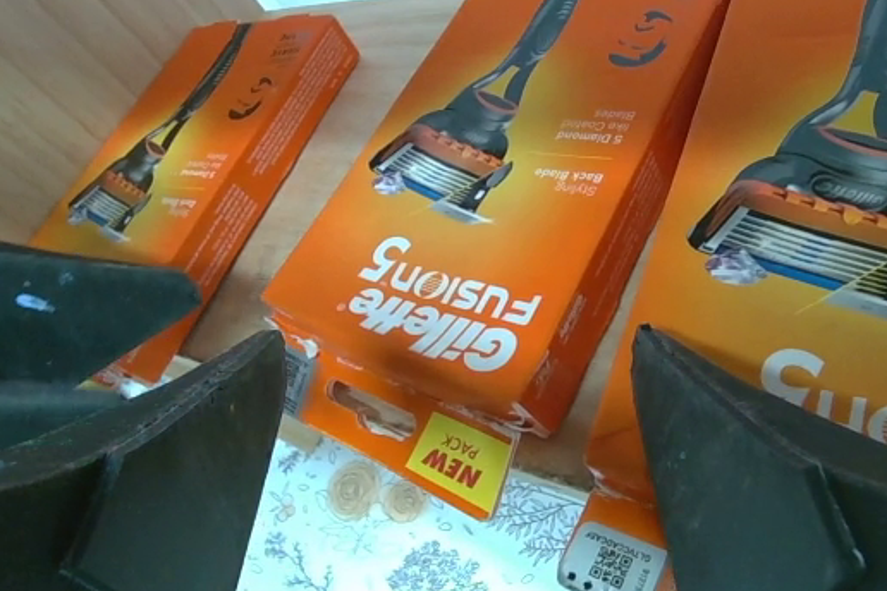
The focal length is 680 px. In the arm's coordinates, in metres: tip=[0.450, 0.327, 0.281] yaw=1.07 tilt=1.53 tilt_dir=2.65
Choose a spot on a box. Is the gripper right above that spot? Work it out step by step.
Box: at (176, 191)
Going straight down, the gripper lands at: (494, 386)
Offset right in the image ≈ -0.133 m
Offset up in the image ≈ 0.112 m
Image right, in the arm's axes = (cos(yaw), sin(yaw)) = (cos(1.07), sin(1.07)) = (0.480, 0.877)
Image up, in the arm's axes = (-sin(yaw), cos(yaw)) = (-0.877, 0.480)
Move = offset right * image right + offset up * image up = -0.133 * (0.480, 0.877) + 0.112 * (-0.877, 0.480) = (-0.162, -0.063) m
New position = tip + move = (0.450, 0.327) + (-0.162, -0.063) = (0.288, 0.264) m
Length of the move = sqrt((-0.162)^2 + (-0.063)^2) = 0.174 m
Lined up (within 0.02 m)? 0.174 >= 0.02, so no
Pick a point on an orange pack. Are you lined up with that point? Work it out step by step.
Orange pack: at (832, 256)
Going straight down, the gripper lands at: (494, 386)
Offset right in the image ≈ 0.081 m
Offset up in the image ≈ 0.016 m
Image right, in the arm's axes = (cos(yaw), sin(yaw)) = (cos(1.07), sin(1.07)) = (0.480, 0.877)
Image up, in the arm's axes = (-sin(yaw), cos(yaw)) = (-0.877, 0.480)
Move = offset right * image right + offset up * image up = 0.081 * (0.480, 0.877) + 0.016 * (-0.877, 0.480) = (0.025, 0.079) m
New position = tip + move = (0.450, 0.327) + (0.025, 0.079) = (0.475, 0.406) m
Length of the move = sqrt(0.025^2 + 0.079^2) = 0.083 m
Lined up (within 0.02 m)? 0.083 >= 0.02, so no
